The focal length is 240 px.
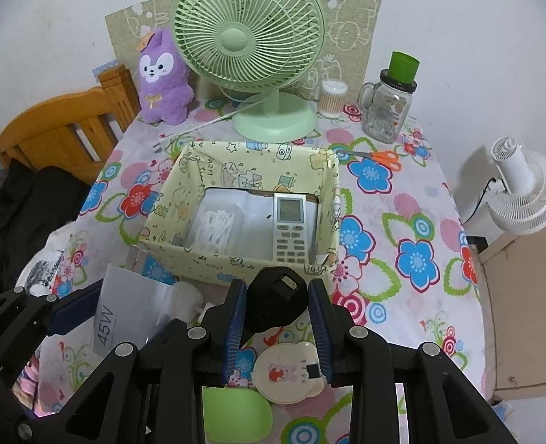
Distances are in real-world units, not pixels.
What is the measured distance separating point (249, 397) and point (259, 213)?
24.5 cm

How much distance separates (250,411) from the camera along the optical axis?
0.210 m

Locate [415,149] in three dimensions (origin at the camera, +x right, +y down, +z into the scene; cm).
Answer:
(30.5, -15.7, 44.2)

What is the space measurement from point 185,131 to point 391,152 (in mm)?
425

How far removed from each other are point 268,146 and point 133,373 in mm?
274

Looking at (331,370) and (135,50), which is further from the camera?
(135,50)

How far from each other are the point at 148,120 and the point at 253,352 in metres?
0.520

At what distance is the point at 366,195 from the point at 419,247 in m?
0.121

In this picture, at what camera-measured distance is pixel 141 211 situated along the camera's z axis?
0.360 m

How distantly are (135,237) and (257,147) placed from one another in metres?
0.229

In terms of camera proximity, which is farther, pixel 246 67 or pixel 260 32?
pixel 246 67

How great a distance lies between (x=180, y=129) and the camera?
47.2 centimetres

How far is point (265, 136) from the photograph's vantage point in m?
0.436

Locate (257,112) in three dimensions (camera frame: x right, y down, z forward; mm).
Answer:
(-32, -218, 452)

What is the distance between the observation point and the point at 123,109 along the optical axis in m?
0.492

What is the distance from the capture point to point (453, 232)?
0.336m

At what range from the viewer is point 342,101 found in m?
0.449

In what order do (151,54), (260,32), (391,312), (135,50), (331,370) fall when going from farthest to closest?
(135,50), (151,54), (391,312), (260,32), (331,370)

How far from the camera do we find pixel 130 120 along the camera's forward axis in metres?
0.526

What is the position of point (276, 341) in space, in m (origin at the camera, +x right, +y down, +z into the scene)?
(0.004, 0.141, 0.262)

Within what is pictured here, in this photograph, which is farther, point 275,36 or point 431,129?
point 431,129

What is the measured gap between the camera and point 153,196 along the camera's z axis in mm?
376

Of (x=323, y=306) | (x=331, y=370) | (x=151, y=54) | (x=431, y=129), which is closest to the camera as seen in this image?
(x=331, y=370)
